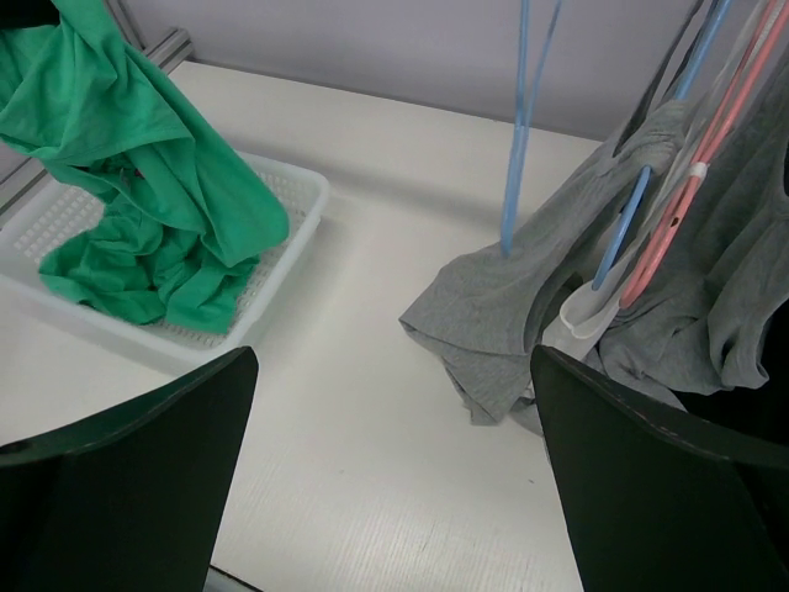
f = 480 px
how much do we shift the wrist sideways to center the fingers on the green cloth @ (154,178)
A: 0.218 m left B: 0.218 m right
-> A
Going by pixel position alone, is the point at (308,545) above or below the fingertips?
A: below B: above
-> A
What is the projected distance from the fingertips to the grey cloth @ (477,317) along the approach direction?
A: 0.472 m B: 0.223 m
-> B
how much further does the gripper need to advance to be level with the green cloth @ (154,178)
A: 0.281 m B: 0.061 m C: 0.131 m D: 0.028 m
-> A
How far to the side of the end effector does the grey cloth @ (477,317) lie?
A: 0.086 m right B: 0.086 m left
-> A
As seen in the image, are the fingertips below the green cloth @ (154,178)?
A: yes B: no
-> A
